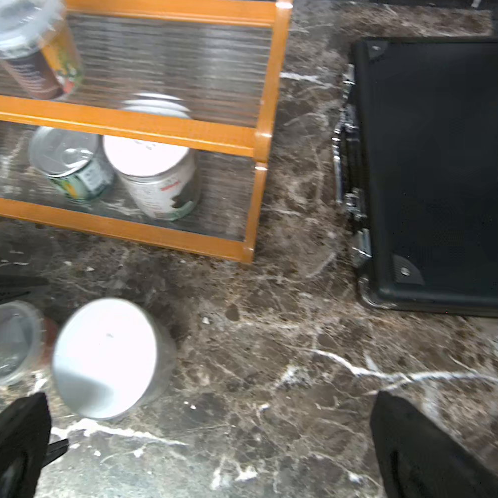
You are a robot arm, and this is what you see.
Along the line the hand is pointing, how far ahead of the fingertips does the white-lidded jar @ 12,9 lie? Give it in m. Approximately 0.22 m.
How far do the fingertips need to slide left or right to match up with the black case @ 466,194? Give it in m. 0.25 m to the right.
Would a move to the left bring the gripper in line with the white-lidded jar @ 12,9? Yes.
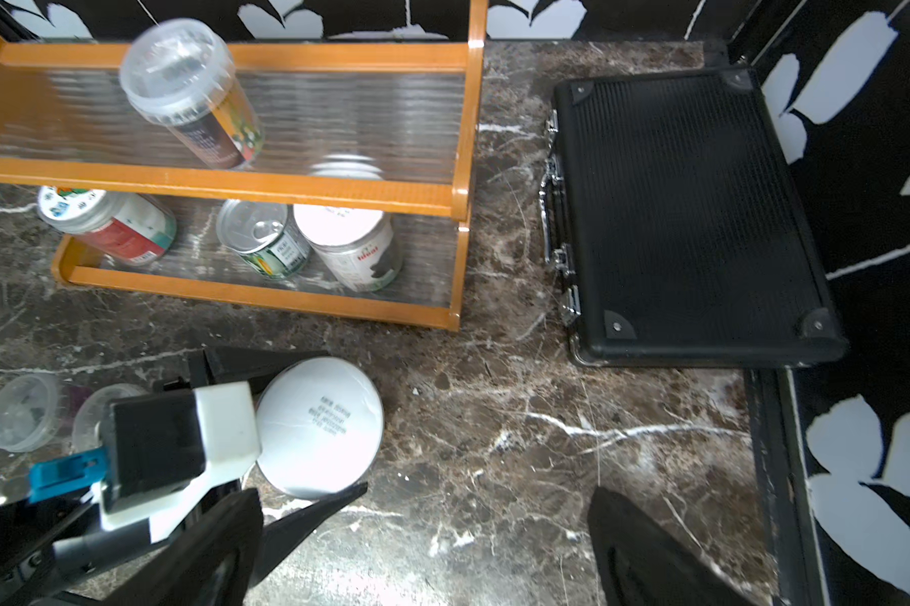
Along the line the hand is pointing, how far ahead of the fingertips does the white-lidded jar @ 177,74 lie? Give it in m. Approximately 0.20 m.
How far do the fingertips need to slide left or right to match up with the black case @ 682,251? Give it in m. 0.24 m to the right.
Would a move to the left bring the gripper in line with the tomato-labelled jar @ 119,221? Yes.
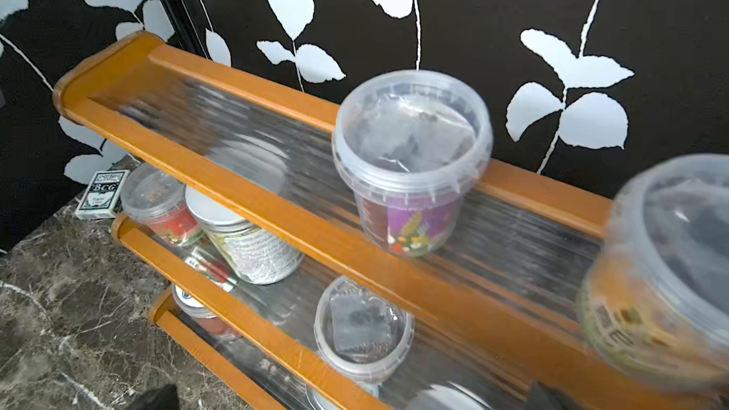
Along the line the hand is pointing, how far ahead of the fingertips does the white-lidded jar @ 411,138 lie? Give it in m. Approximately 0.09 m.
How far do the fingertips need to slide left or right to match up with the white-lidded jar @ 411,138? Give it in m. 0.03 m to the right.
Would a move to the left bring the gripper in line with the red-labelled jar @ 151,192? Yes.
